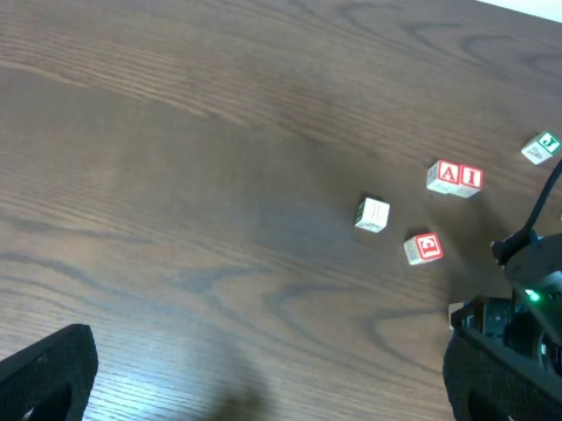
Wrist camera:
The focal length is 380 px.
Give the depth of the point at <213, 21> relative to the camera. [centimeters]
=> Its depth is about 55.8 cm.
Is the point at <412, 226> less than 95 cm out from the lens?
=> yes
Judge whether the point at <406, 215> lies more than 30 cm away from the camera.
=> yes
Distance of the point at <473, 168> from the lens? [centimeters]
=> Depth: 49.9 cm.
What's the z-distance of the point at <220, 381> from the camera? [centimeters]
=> Looks like 40.3 cm.
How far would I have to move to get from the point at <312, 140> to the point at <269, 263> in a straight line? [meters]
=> About 0.178 m, straight-line.
